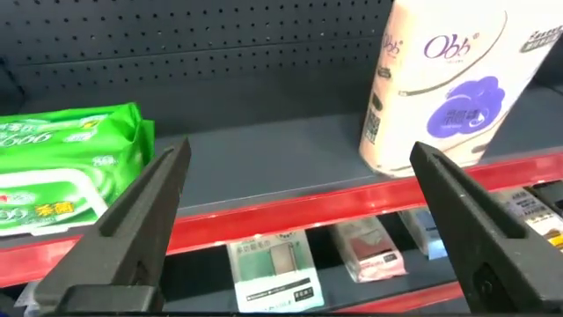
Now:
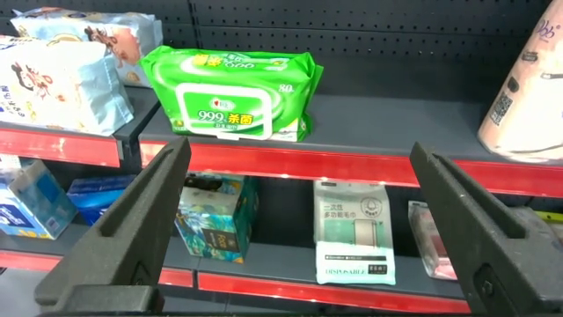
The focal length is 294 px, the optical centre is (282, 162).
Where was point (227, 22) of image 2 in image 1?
[54, 57]
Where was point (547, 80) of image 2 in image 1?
[404, 97]
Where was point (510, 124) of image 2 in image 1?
[383, 142]
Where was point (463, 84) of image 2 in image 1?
[341, 91]
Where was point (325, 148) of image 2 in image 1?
[190, 211]
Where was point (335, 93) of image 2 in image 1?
[205, 128]
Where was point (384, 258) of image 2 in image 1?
[308, 280]
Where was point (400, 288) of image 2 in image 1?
[330, 305]
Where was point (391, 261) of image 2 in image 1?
[316, 281]
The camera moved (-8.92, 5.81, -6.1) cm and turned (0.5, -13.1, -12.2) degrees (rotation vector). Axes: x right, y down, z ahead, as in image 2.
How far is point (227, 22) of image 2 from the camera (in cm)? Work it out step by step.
Match in image 1: (54, 57)
Lens distortion: small
Corrected for the turn = (54, 57) rotated by (-0.5, 13.1, 12.2) degrees = (169, 39)
Shift in x = 169 - 227 = -58 px
Pixels from centre = 169 - 282 = -113 px
Depth = (focal length * move right - pixels from centre * move ahead) / shift = (294 * (-8.92) - (-113) * (-6.1)) / (-58) = (-2622.48 - 689.3) / (-58) = -3311.78 / (-58) = 57.1 cm
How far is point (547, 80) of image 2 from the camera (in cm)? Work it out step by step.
Match in image 1: (404, 97)
Lens distortion: small
Corrected for the turn = (404, 97) rotated by (-0.5, 13.1, 12.2) degrees = (505, 130)
Shift in y = 130 - 80 = 50 px
Pixels from centre = 130 - 162 = -32 px
Depth = (focal length * move down - pixels from centre * move ahead) / shift = (294 * 5.81 - (-32) * (-6.1)) / 50 = (1708.14 - 195.2) / 50 = 1512.94 / 50 = 30.3 cm
